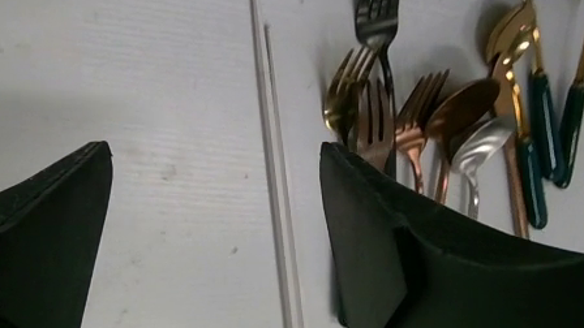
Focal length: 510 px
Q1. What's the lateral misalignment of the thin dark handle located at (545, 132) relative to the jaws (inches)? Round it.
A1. Estimate: 9 in right.

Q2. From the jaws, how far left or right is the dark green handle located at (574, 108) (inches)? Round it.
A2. Around 9 in right.

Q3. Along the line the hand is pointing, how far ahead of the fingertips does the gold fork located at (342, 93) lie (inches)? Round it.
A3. 4 in.

